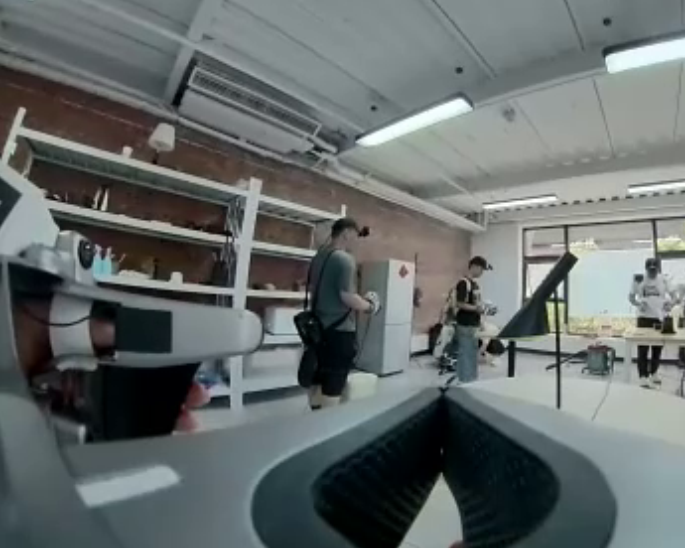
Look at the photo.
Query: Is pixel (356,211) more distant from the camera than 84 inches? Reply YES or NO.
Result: YES.
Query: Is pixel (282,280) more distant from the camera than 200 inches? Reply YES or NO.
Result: NO.
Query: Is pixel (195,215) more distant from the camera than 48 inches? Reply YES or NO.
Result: YES.
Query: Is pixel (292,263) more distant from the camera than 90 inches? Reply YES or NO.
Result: YES.
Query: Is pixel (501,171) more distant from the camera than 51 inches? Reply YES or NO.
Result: YES.
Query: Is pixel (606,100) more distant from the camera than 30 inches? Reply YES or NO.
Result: YES.
